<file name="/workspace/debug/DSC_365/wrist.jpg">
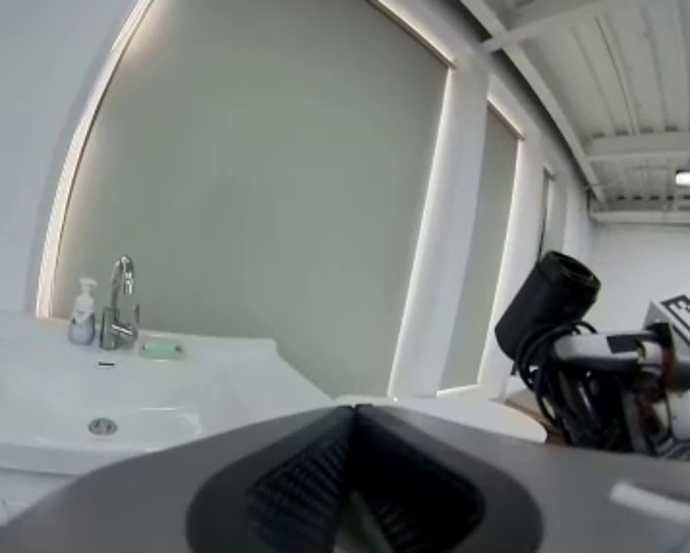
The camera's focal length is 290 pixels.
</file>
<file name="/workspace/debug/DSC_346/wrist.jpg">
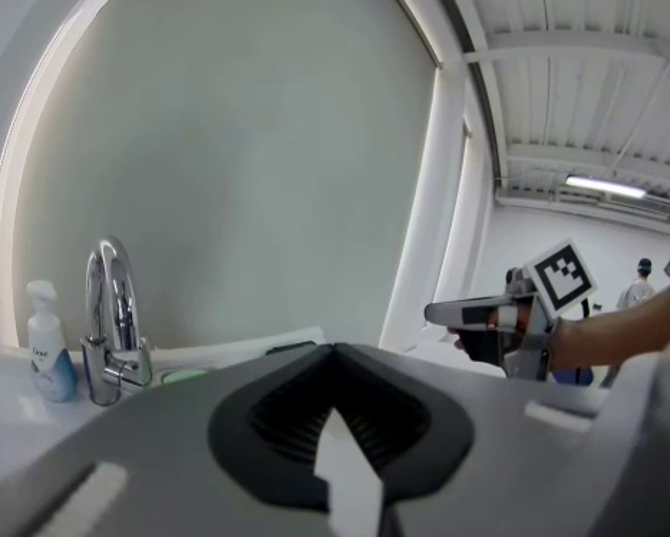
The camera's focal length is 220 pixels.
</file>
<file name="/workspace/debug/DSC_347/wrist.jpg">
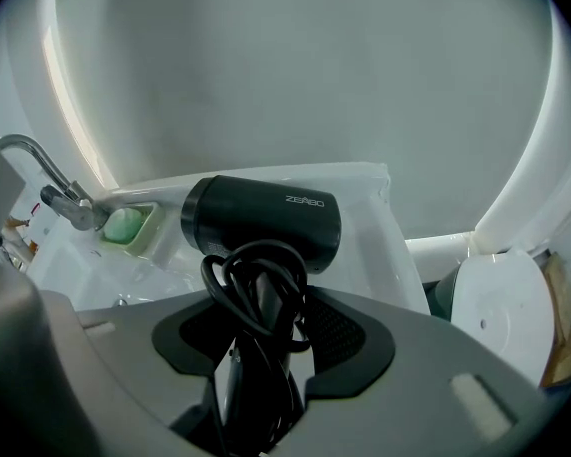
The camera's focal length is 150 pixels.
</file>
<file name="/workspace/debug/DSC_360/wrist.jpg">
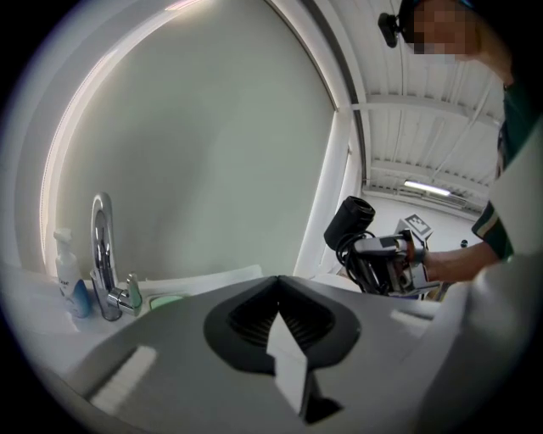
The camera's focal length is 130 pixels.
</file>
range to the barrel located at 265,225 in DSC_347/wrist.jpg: 0.12 m
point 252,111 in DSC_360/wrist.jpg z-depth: 0.50 m
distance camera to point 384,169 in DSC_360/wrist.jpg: 2.27 m
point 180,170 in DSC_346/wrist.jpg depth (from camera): 0.37 m
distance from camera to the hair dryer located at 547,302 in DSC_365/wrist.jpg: 0.25 m
